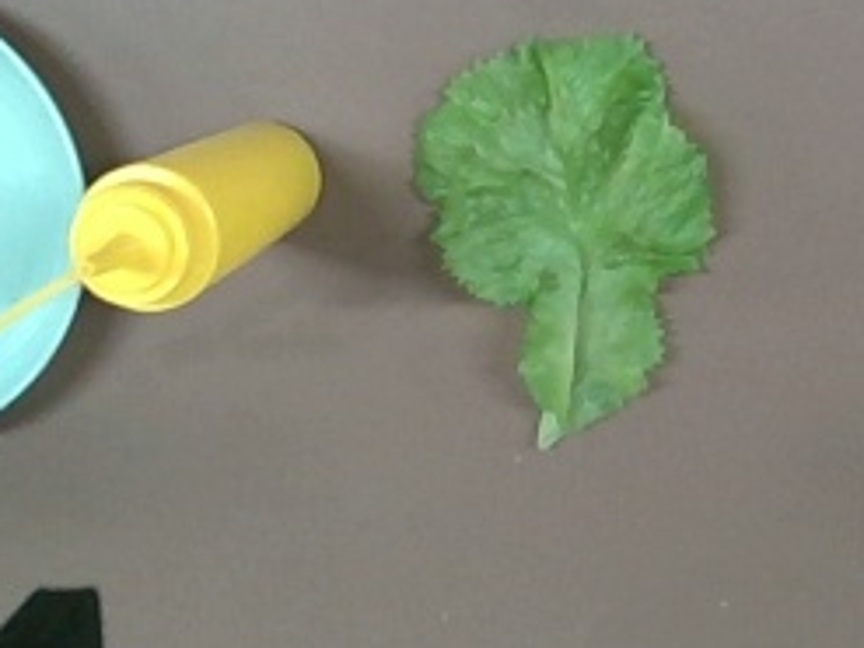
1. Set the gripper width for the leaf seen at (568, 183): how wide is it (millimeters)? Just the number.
111
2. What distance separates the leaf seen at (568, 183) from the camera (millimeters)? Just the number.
545
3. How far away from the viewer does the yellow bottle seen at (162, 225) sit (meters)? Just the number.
0.417
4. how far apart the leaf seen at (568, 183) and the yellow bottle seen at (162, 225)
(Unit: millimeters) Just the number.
177
